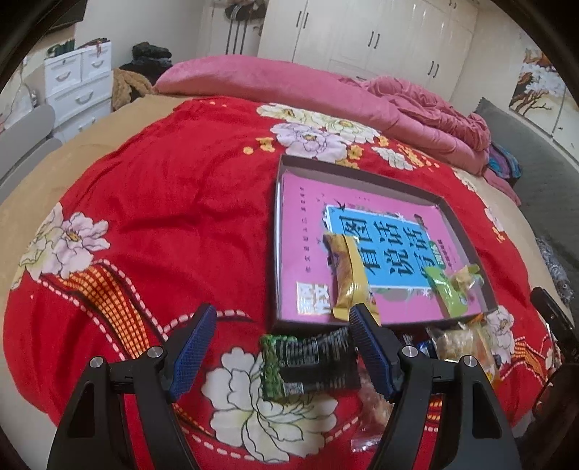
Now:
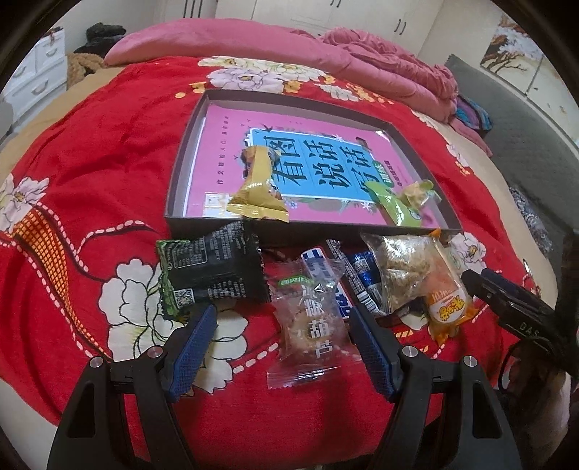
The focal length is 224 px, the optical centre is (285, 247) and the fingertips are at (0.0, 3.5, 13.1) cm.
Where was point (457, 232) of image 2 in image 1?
[493, 311]
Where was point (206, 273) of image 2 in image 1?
[317, 371]
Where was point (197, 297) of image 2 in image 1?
[306, 389]
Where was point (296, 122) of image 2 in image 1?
[364, 199]
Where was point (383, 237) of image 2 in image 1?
[443, 332]
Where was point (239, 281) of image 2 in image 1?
[342, 376]
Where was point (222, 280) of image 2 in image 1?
[330, 377]
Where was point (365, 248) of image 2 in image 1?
[428, 339]
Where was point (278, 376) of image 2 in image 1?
[359, 442]
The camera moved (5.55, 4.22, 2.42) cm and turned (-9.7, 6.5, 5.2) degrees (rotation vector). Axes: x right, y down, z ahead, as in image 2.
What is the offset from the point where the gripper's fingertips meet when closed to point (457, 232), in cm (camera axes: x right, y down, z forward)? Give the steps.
In image 1: (493, 311)
Lens distortion: too large to triangulate
Depth by eye ≈ 20.3 cm
Right of the camera ≈ 20.0 cm
Down from the camera ≈ -1.8 cm
From the fingertips = (right, down, depth) - fingertips = (20.0, -1.8, 20.3) - (0.0, 3.5, 13.1) = (20.0, -5.3, 7.2) cm
Is that point where the fingertips would close? no
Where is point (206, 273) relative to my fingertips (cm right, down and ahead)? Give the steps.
In image 1: (317, 371)
Lens distortion: too large to triangulate
Depth by eye ≈ 11.9 cm
Right of the camera ≈ -4.4 cm
Down from the camera ≈ 1.4 cm
From the fingertips = (right, down, depth) - fingertips = (-4.4, 1.4, 11.9) - (0.0, 3.5, 13.1) = (-4.4, -2.1, -1.2) cm
Is that point where the fingertips would close? no
